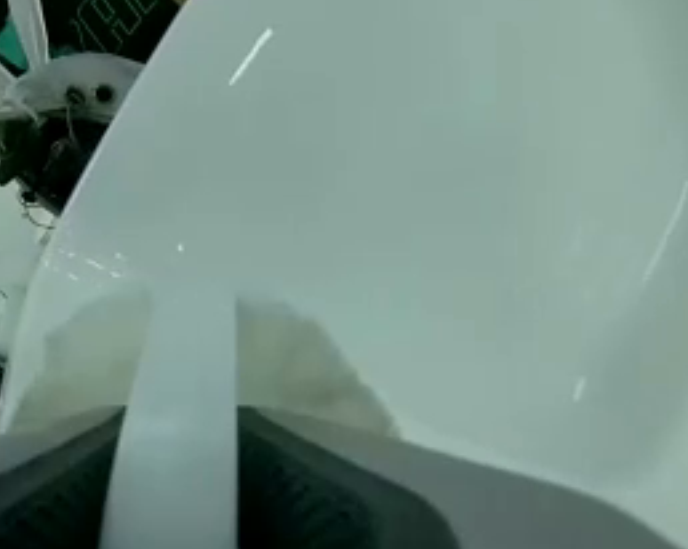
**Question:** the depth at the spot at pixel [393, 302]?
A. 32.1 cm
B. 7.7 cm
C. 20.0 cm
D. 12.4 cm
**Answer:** A

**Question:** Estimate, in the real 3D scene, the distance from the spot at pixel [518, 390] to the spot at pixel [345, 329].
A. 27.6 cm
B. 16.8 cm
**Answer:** B

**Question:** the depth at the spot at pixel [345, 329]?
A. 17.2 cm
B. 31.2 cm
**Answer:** B

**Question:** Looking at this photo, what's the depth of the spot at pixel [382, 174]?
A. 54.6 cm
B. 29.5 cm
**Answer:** B

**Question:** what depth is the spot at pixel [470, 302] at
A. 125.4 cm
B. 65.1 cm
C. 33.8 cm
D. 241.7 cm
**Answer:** C

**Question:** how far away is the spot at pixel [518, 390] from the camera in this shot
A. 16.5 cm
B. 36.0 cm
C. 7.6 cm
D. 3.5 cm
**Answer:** B

